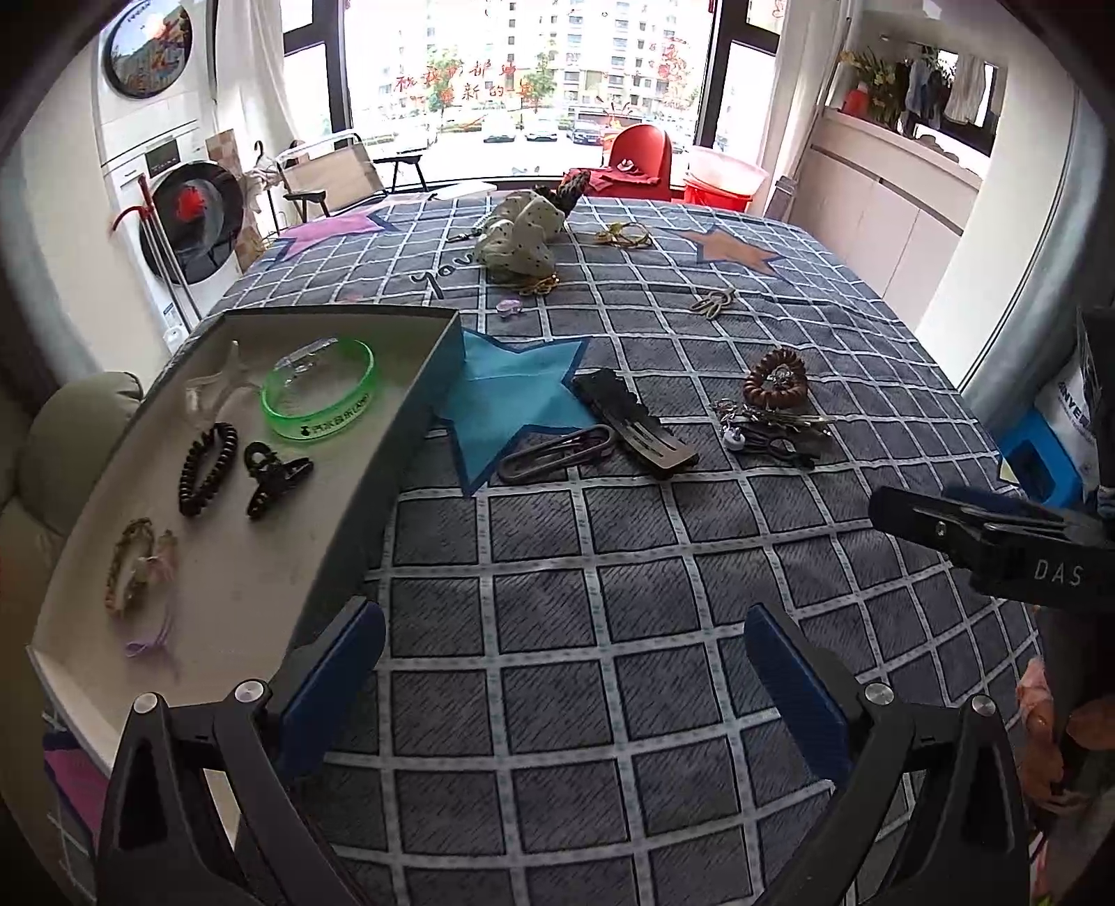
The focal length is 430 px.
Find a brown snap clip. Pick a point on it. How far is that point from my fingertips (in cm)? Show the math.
Where the fingertips would meet: pixel (561, 589), depth ~ 13.1 cm
Brown snap clip: pixel (558, 454), depth ~ 21.1 cm
Forward = object depth - fingertip depth = 21.1 - 13.1 = 8.0 cm
Right of the fingertips ~ -0.2 cm
Down from the fingertips ~ -4.6 cm
Total distance = sqrt(forward**2 + right**2 + down**2) = sqrt(8.0**2 + (-0.2)**2 + (-4.6)**2) = 9.2 cm
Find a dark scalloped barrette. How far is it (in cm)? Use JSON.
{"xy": [635, 426], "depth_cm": 22.0}
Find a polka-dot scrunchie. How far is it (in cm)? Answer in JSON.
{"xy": [520, 237], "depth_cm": 29.8}
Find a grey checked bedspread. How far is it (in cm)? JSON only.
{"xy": [558, 697], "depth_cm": 14.3}
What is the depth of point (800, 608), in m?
0.166
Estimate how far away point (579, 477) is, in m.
0.204
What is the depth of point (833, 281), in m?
0.399
